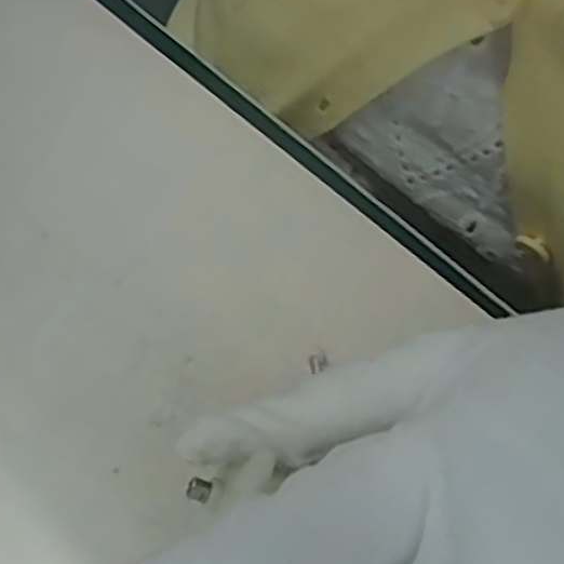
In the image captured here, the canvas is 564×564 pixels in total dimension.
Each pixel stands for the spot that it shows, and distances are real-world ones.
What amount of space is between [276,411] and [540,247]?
126 mm

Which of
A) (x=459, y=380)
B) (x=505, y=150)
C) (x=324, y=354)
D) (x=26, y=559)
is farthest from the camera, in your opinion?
(x=505, y=150)

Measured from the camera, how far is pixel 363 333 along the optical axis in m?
0.220

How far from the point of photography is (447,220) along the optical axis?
0.280m

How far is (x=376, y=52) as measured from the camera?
247 millimetres

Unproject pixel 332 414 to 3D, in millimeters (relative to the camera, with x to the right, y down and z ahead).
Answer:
(11, 28, 171)

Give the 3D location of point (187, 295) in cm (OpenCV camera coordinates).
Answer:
(-2.7, 0.4, 23.1)

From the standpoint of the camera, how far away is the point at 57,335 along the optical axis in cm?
22.6

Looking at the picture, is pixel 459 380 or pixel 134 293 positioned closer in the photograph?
pixel 459 380

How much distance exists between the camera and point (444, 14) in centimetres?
22.7

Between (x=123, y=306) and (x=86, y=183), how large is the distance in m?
0.049

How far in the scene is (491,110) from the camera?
242mm

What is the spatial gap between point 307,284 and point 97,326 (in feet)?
0.202

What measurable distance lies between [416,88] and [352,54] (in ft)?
0.073

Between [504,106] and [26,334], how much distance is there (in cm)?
15.2

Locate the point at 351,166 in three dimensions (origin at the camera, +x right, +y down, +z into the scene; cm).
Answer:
(2.6, -4.2, 30.3)

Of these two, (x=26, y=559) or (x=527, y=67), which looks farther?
(x=527, y=67)

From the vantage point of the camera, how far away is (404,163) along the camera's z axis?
0.902 feet

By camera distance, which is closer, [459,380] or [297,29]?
[459,380]

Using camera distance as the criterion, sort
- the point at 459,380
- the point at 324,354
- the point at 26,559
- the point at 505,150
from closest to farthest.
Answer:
the point at 459,380 → the point at 26,559 → the point at 324,354 → the point at 505,150

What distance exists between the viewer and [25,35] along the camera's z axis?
0.988 ft

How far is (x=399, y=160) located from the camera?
276 mm

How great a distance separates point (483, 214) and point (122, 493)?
0.149 meters
